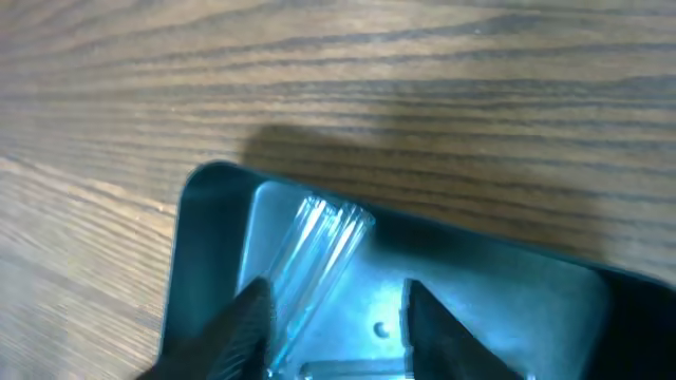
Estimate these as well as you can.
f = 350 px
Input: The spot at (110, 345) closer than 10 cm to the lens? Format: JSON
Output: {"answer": false}
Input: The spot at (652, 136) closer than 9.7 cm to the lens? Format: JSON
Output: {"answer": false}
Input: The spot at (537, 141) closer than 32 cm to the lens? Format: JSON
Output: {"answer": true}
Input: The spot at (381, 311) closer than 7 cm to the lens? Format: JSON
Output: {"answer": false}
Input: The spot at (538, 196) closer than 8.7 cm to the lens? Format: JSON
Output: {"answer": false}
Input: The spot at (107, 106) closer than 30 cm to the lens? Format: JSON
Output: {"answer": true}
